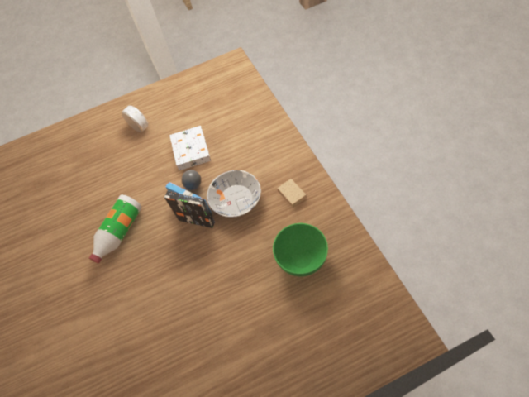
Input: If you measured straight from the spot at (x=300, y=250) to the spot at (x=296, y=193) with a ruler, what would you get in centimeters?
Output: Around 16 centimeters.
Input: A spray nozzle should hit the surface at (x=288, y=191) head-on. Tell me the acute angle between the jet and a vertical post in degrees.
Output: Around 1 deg.
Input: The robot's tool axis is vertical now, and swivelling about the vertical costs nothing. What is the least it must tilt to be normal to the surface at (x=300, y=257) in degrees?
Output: Around 0 deg.
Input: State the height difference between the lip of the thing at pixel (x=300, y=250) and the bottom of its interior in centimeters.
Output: Around 7 centimeters.
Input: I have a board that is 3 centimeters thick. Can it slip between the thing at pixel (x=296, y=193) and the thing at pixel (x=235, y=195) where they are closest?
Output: Yes.
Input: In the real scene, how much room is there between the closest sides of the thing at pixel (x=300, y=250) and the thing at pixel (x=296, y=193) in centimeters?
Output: Around 9 centimeters.
